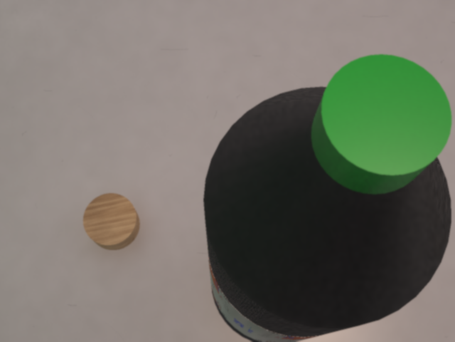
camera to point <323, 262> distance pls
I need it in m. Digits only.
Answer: 0.176
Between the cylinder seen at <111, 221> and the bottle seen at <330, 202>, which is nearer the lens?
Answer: bottle
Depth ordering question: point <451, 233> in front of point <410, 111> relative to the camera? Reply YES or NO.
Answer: NO
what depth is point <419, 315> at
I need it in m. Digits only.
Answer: 0.429
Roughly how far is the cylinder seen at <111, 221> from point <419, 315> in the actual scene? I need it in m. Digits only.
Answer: 0.229
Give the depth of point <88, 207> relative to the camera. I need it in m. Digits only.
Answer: 0.428
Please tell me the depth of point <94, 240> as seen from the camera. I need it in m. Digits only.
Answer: 0.421
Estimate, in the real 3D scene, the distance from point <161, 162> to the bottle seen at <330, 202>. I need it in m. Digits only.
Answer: 0.312
